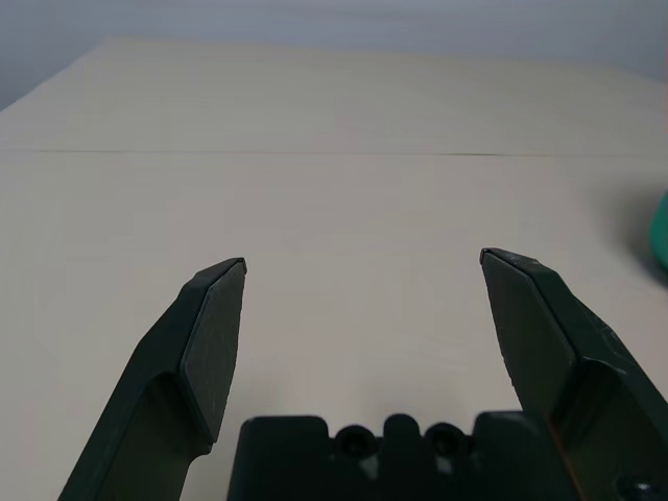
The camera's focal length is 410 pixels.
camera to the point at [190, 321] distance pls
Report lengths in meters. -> 0.084 m.
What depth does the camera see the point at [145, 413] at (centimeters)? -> It's roughly 6.9 cm from the lens.
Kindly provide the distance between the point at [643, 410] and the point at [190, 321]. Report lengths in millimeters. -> About 81 mm.
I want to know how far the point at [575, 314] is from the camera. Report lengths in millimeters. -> 83 mm or so.
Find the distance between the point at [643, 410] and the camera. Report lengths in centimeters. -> 6.4 cm, roughly.
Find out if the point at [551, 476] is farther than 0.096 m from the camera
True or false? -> false
